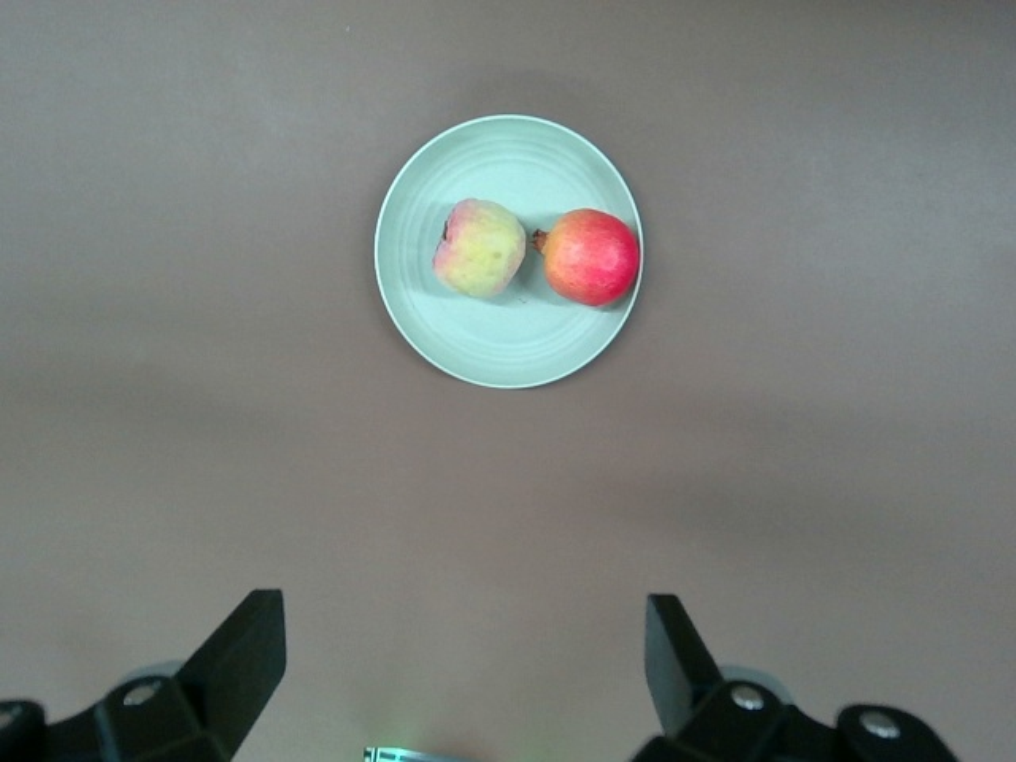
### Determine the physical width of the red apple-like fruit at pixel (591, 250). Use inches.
3.0 inches

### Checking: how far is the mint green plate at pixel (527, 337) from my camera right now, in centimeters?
55.1 centimeters

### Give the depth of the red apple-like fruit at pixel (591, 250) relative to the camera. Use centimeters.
47.9 centimeters

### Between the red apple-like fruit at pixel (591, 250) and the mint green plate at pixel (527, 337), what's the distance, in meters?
0.107 meters

